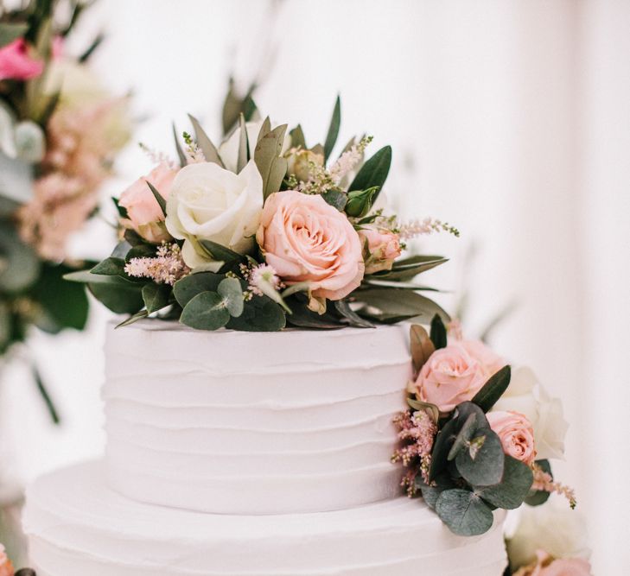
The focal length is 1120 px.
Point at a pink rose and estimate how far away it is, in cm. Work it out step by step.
Pixel: (310, 243)
Edge pixels: (267, 200), (356, 288)
Size in pixels = √((356 - 267)² + (288 - 200)²) = 125 px
True size ≈ 6.1 cm
Distance = focal length × true size / size in pixels = 1120 × 6.1 / 125 = 54.7 cm
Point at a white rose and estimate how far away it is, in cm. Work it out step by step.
Pixel: (214, 210)
Edge pixels: (181, 255), (252, 161)
Size in pixels = √((252 - 181)² + (255 - 161)²) = 118 px
True size ≈ 5.8 cm
Distance = focal length × true size / size in pixels = 1120 × 5.8 / 118 = 55.1 cm
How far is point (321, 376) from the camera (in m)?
0.565
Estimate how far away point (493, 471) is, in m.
0.553
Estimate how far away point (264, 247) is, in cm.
55.9
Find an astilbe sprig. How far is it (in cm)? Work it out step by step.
Pixel: (415, 446)
Edge pixels: (412, 495), (416, 411)
Size in pixels = √((416 - 412)² + (495 - 411)²) = 84 px
True size ≈ 4.4 cm
Distance = focal length × true size / size in pixels = 1120 × 4.4 / 84 = 58.7 cm
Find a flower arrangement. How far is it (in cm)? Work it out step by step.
Pixel: (264, 235)
Edge pixels: (66, 276), (454, 231)
Size in pixels = √((454 - 66)² + (276 - 231)²) = 391 px
True size ≈ 19.6 cm
Distance = focal length × true size / size in pixels = 1120 × 19.6 / 391 = 56.1 cm
